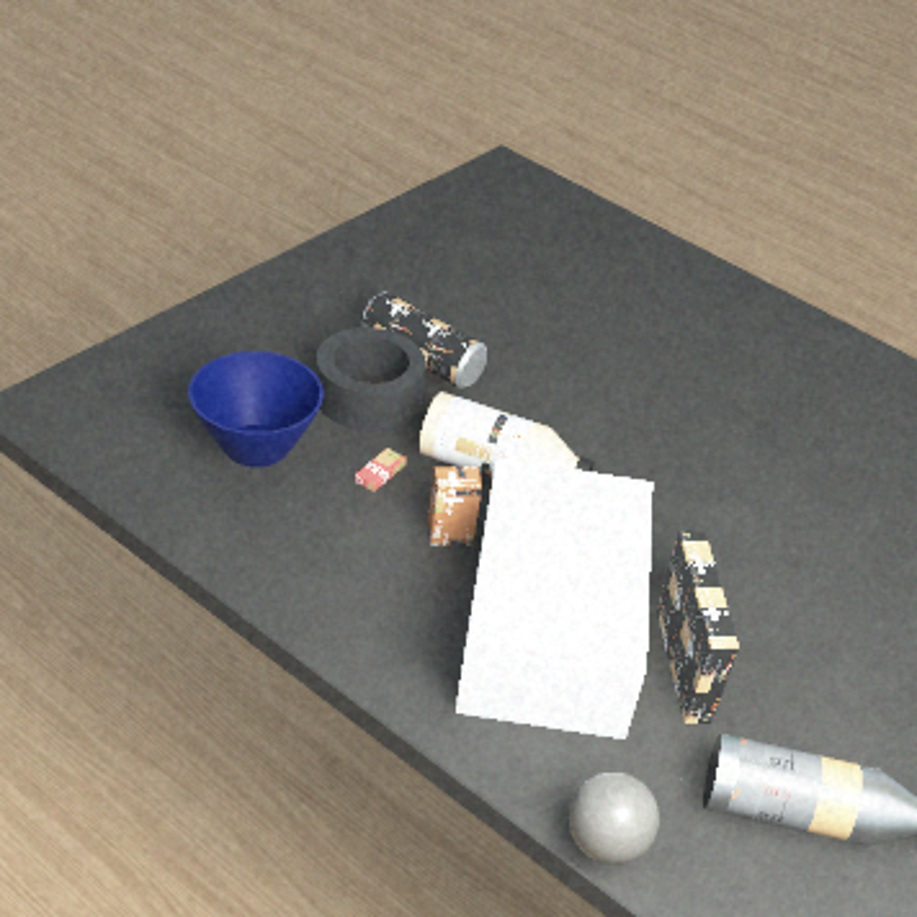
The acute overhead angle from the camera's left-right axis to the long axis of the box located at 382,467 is 56 degrees.
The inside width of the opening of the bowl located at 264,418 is 5 inches.
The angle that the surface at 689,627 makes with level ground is 90 degrees.
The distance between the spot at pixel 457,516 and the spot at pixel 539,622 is 8 inches.
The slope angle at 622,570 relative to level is 0 degrees.
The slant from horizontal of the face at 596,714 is 90 degrees.
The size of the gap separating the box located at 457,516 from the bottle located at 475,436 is 2 inches.
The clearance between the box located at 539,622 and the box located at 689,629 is 1 inch.
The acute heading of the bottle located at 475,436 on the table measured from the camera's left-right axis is 22 degrees.
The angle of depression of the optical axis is 41 degrees.
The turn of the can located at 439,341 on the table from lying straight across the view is 38 degrees.
